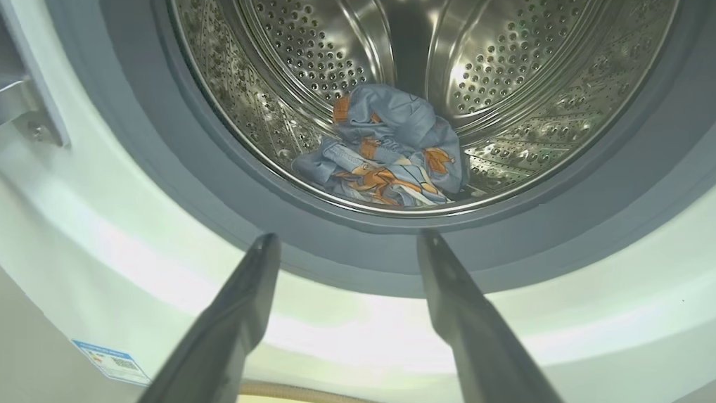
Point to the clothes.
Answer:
(387, 151)

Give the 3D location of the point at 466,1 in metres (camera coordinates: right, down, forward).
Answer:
(0.141, -0.261, 0.427)

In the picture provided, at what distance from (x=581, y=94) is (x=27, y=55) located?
509 mm

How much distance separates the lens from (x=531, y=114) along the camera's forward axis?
47.7 centimetres

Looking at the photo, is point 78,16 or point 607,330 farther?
point 607,330

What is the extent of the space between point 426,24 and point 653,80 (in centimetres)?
33.1

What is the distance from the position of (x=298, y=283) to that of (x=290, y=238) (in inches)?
1.61

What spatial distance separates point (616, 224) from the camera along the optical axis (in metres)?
0.192

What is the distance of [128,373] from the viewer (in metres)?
0.401

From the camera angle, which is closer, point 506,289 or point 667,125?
point 667,125

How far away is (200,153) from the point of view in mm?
222

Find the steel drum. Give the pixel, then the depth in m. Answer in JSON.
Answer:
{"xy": [303, 39], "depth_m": 0.483}

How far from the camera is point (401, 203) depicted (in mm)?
310

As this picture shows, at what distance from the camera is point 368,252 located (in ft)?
0.854

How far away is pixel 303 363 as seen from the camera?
31.8 centimetres

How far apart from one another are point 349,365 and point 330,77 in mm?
387

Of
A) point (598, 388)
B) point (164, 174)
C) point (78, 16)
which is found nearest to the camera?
point (78, 16)

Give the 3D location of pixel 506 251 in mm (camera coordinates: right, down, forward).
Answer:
(103, 35, 240)

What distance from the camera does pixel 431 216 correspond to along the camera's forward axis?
0.982 ft
